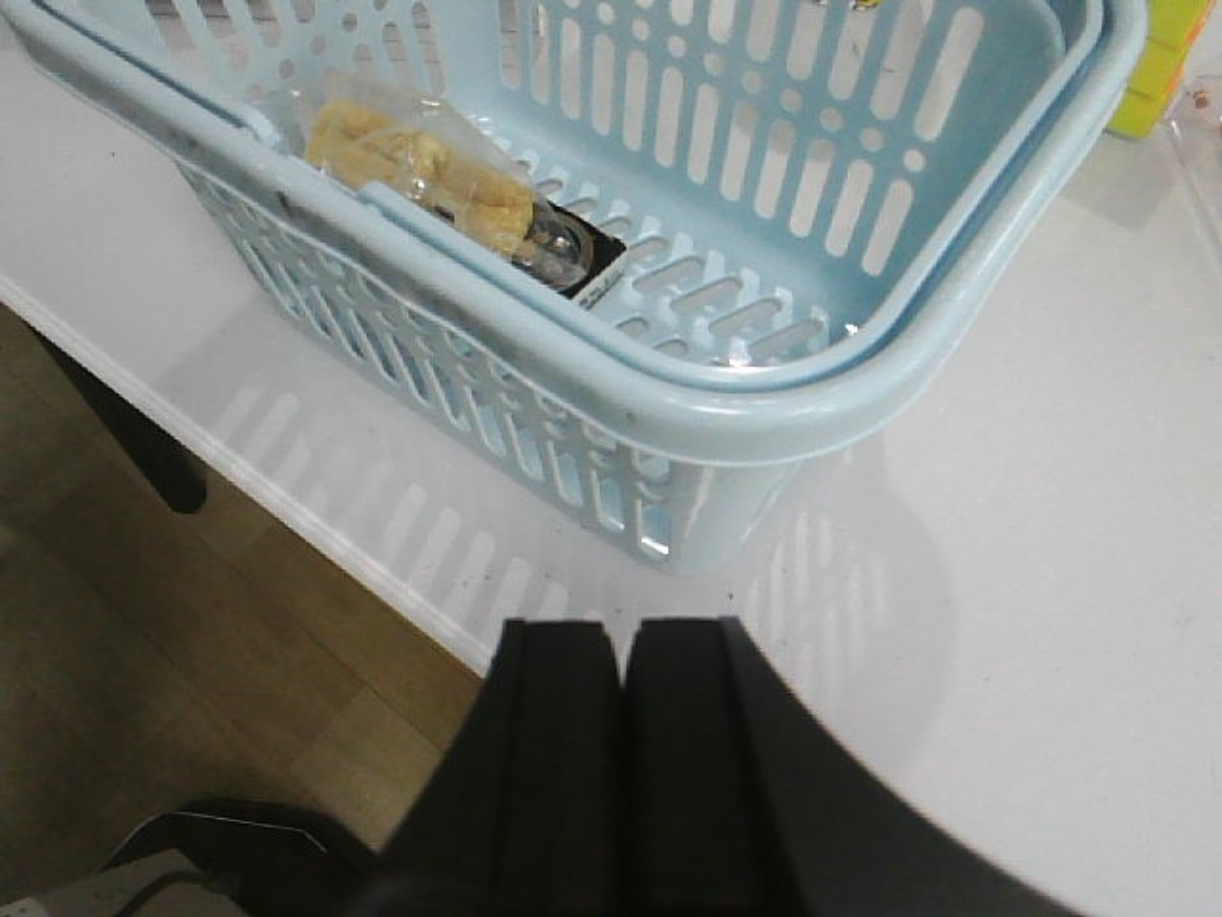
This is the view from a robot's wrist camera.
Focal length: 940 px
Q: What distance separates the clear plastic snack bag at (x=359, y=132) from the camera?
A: roughly 0.393 meters
